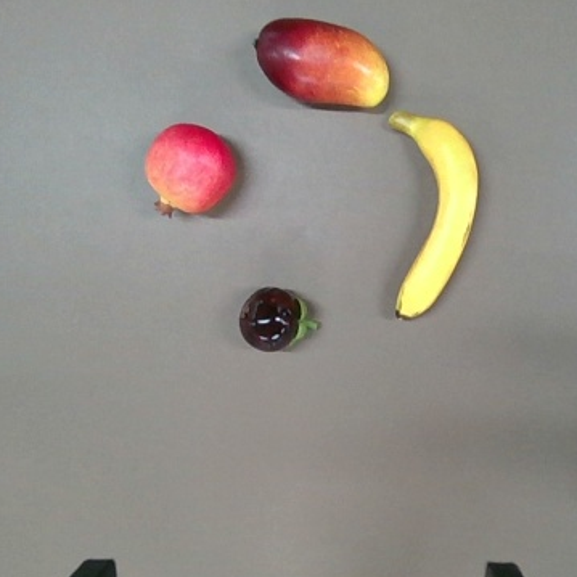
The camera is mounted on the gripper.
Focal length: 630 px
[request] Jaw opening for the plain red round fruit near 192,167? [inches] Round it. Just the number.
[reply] 3
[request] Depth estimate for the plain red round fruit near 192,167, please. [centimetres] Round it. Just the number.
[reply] 54
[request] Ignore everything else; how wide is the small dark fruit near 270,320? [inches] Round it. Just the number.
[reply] 3
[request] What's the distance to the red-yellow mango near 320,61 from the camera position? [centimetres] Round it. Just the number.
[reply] 53
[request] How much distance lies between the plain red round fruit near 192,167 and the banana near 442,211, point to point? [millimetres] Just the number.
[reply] 227
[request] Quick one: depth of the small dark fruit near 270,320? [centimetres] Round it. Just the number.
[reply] 58
